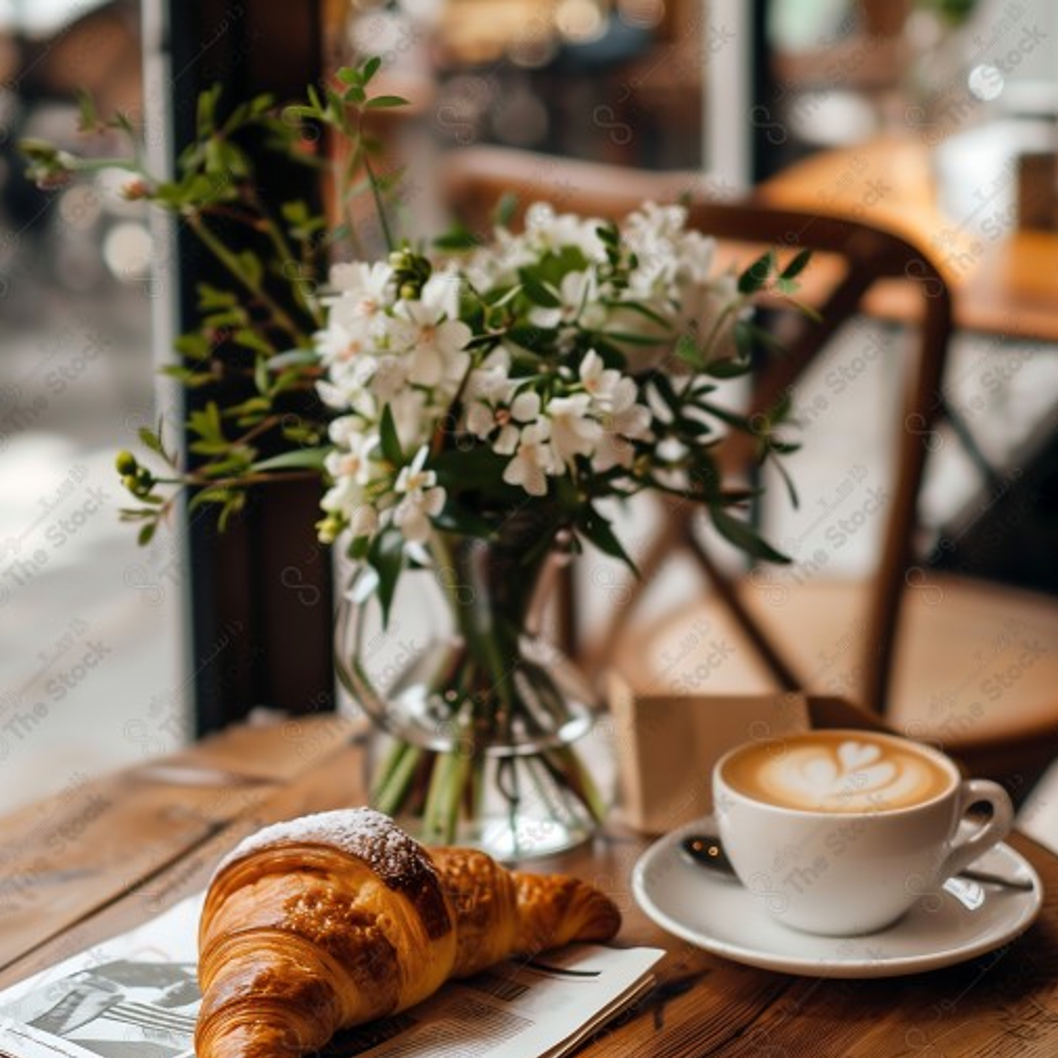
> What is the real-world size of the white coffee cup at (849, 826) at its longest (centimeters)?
11.1 centimeters.
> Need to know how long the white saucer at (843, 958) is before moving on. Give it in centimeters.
15.1 centimeters.
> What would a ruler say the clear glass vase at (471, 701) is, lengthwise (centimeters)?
13.8 centimeters.
